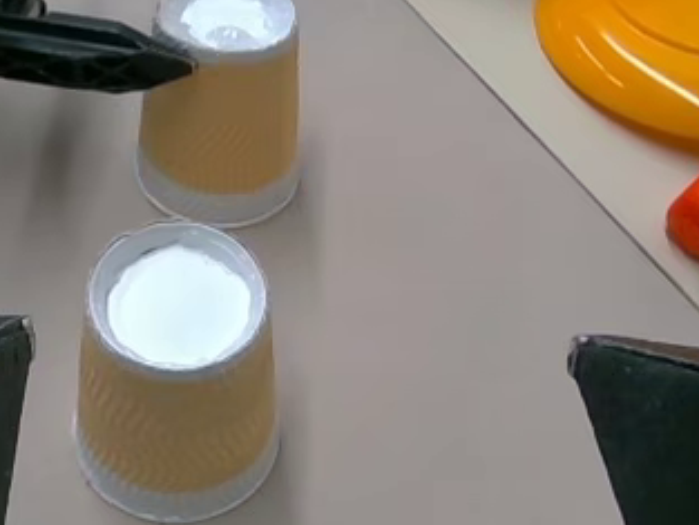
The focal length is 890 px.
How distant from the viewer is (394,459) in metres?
0.319

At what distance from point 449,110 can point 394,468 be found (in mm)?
195

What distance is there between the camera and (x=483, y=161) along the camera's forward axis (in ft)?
1.386

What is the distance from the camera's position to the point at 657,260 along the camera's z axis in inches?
15.74

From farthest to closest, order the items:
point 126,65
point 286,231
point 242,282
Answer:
1. point 286,231
2. point 126,65
3. point 242,282

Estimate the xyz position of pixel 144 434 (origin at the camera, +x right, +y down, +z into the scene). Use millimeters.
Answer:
(-60, 50, 250)

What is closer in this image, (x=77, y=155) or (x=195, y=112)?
(x=195, y=112)

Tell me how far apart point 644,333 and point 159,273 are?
0.702 ft

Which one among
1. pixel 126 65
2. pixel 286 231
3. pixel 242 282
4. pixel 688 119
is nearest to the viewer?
pixel 242 282

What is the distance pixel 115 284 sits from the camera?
0.808 ft

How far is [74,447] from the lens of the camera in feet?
0.979

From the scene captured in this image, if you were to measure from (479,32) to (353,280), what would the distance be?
0.610 ft

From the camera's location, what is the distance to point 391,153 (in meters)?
0.417

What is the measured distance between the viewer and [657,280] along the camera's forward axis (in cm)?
39.3

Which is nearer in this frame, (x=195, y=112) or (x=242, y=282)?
(x=242, y=282)

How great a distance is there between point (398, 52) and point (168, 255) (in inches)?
9.64

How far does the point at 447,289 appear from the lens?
37.2 centimetres

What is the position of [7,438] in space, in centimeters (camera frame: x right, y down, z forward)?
(-3.5, 1.8, 8.8)

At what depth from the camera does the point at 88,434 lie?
272 millimetres

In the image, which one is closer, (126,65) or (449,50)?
(126,65)

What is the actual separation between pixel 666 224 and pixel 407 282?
125 millimetres

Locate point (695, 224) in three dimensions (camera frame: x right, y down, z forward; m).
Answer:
(0.144, -0.016, 0.390)

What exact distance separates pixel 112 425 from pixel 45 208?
139 mm
